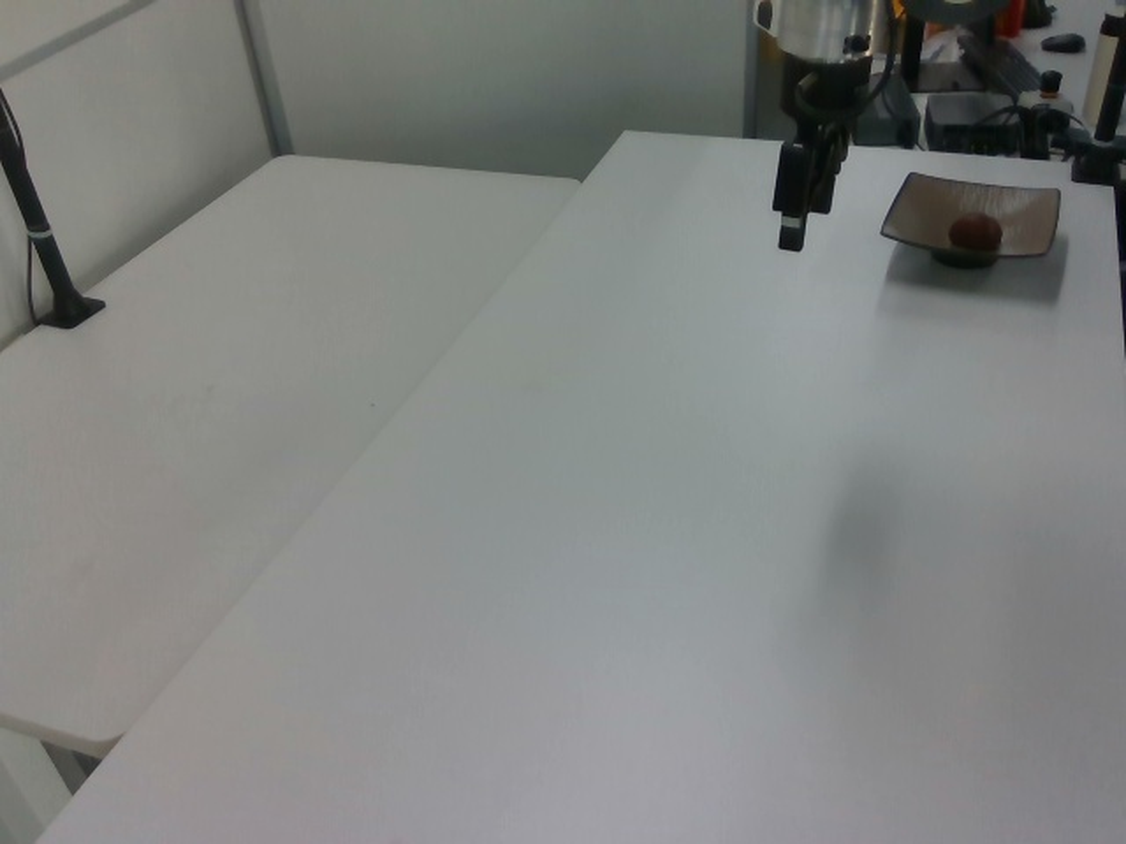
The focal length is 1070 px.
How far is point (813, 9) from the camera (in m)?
0.872
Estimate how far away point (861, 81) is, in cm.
91.3
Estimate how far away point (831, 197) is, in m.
1.041
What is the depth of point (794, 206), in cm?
93.9
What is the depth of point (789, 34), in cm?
90.0
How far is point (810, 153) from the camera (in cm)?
91.4
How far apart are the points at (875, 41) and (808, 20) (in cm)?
6.1
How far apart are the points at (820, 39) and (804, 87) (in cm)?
4.5
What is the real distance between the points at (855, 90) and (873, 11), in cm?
6.7
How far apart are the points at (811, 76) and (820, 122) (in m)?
0.039
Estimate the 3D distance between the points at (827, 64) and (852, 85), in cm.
2.8
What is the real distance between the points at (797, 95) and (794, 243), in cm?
12.9
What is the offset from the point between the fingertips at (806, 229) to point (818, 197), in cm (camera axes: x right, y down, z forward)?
1.7, -3.5, 2.4
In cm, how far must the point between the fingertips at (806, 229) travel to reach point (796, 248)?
5.0
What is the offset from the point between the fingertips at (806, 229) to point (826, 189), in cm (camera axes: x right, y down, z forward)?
2.2, -4.2, 1.6
